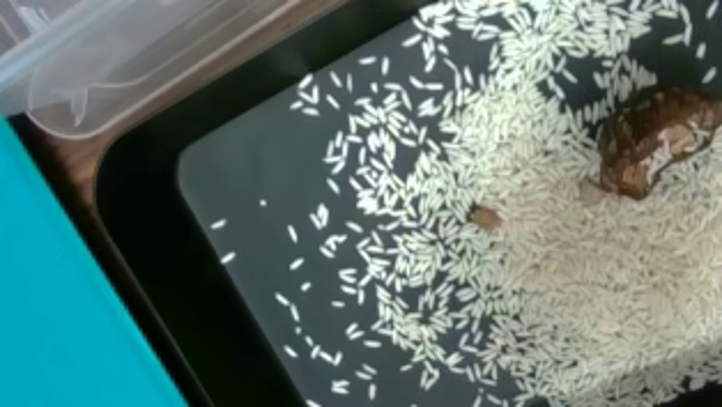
Distance, point 642,258 to point 240,102?
(1) 3 in (2) 6 in
(2)
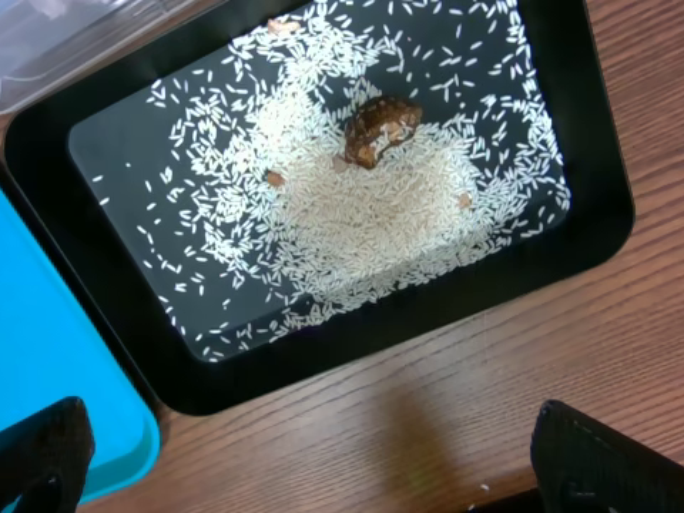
Distance, point 439,110 to point 117,79?
(1) 4 in (2) 7 in
(2)
